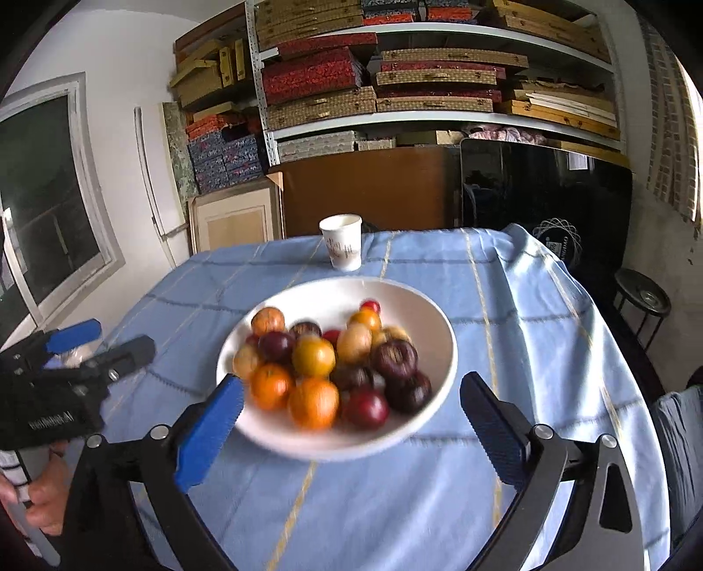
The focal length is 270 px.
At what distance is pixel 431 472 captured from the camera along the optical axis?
18.5cm

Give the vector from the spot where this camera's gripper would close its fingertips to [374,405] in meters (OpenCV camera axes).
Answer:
(0.016, 0.048, 0.077)

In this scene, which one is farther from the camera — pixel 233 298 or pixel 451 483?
pixel 233 298

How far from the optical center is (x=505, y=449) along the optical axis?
67mm

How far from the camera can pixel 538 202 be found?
93.7 cm

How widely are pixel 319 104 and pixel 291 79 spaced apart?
0.193 m

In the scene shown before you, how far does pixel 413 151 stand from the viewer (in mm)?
1073

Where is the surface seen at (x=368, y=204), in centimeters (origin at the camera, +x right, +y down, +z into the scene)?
(7.4, -45.6, 124.7)

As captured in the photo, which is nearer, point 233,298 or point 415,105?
point 233,298

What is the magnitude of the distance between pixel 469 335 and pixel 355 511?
0.236 metres

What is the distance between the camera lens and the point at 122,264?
1.036 metres

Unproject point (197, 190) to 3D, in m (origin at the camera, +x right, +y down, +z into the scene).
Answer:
(-1.029, -0.721, 1.468)

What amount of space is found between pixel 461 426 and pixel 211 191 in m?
1.700

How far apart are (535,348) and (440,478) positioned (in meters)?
0.191

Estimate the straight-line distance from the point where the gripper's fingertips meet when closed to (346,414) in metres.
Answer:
0.097

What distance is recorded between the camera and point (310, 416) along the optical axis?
8.11 inches

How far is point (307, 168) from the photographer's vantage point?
1.218m

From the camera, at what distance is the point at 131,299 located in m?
1.100

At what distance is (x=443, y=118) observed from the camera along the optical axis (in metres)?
0.971

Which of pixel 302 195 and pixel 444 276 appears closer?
pixel 444 276

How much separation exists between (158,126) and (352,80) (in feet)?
3.765

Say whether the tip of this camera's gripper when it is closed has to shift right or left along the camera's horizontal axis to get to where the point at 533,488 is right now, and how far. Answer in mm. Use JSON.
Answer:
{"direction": "right", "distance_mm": 43}

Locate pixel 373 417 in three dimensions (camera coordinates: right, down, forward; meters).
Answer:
(0.016, 0.094, 0.202)

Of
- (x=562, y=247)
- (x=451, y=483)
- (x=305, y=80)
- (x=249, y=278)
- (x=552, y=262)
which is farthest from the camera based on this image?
(x=562, y=247)

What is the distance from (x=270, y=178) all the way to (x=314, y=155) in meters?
0.251

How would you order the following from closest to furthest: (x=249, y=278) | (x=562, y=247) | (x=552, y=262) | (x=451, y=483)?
(x=451, y=483) < (x=552, y=262) < (x=249, y=278) < (x=562, y=247)

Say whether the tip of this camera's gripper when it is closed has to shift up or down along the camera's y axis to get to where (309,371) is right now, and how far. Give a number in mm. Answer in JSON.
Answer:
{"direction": "down", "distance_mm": 27}
